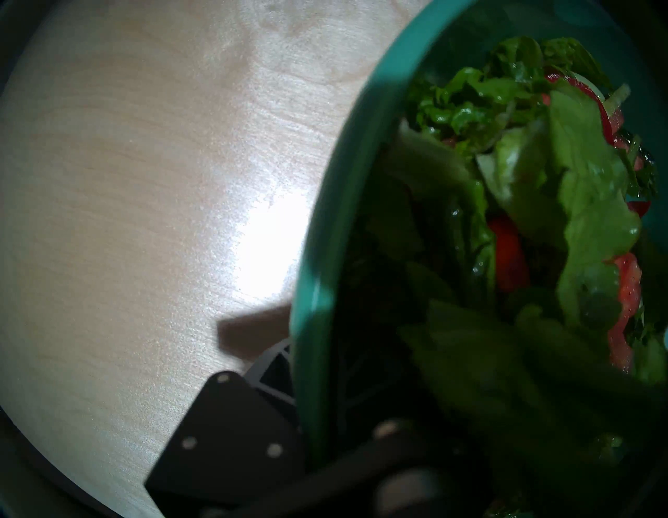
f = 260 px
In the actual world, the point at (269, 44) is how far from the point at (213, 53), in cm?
3.0

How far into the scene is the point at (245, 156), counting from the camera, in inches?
4.7

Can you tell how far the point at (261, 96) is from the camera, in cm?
11.6

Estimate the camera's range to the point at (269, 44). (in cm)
11.3

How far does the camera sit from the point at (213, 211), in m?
0.122

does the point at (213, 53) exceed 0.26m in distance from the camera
no

